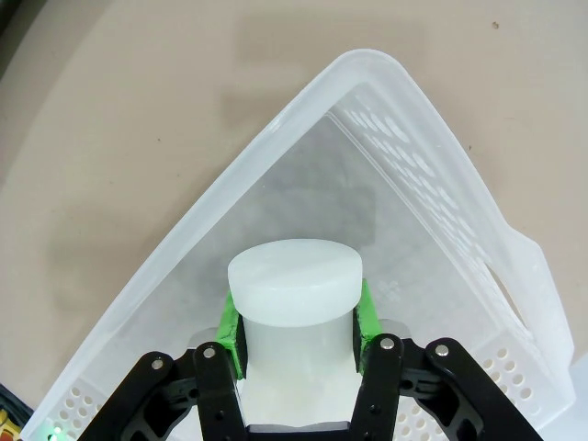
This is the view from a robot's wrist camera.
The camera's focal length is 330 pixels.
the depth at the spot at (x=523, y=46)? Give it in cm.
11.4 cm.
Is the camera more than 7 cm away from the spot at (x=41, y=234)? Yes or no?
Yes.
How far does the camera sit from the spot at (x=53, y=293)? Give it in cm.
17.1 cm.
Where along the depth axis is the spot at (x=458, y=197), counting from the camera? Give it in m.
0.074 m.
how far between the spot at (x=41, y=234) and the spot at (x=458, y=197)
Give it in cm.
20.2 cm.
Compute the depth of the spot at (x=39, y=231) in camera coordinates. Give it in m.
0.153 m.
